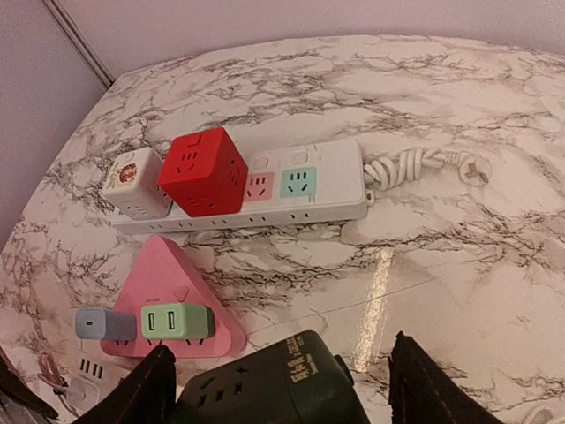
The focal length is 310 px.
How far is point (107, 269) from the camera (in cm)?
34.4
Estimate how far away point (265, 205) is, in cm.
28.3
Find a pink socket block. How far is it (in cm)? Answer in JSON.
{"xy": [163, 277], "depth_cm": 25.8}
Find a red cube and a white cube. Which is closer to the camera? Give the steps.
Red cube: at (203, 177), depth ~ 24.3 cm
White cube: at (130, 187), depth ~ 27.1 cm
Compare the depths: 24.3 < 27.1
Answer: red cube
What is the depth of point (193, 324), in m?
0.200
